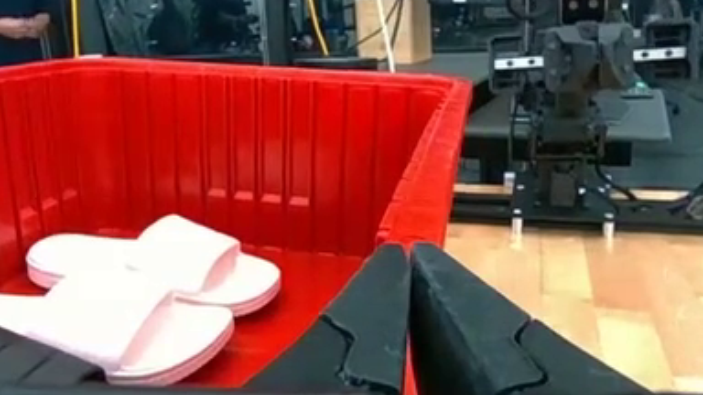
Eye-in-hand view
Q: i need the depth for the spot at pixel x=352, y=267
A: 63.0 centimeters
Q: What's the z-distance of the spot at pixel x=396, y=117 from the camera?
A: 59.9 centimeters
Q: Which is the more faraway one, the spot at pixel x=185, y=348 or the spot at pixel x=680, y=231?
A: the spot at pixel x=680, y=231
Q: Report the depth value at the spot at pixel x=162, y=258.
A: 52.9 centimeters
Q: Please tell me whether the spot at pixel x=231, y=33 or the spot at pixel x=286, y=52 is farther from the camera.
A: the spot at pixel x=231, y=33
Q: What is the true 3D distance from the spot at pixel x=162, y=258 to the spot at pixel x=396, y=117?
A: 26.2 centimeters
